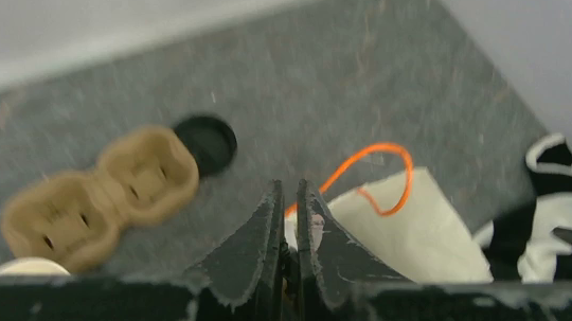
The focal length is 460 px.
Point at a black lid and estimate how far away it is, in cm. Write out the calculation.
Position in the image: (206, 136)
Opposite edges: (194, 115), (224, 168)
Size in the image = sqrt((224 - 194)^2 + (168 - 115)^2) = 61 px
Physical size: about 8.7 cm
Distance from the camera = focal length * physical size / size in the image = 460 * 8.7 / 61 = 65.6 cm
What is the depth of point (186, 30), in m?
0.75
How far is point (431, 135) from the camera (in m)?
0.78
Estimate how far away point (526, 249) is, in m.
0.67
